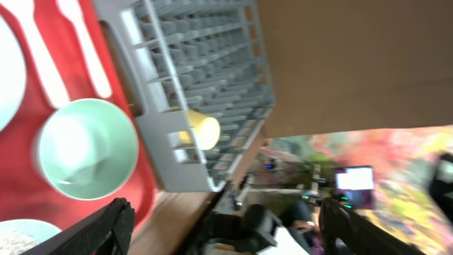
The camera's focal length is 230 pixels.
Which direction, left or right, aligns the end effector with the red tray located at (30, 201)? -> left
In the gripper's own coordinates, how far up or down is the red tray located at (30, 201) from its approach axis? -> down 4.2 in
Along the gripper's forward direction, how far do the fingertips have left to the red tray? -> roughly 4.5 in
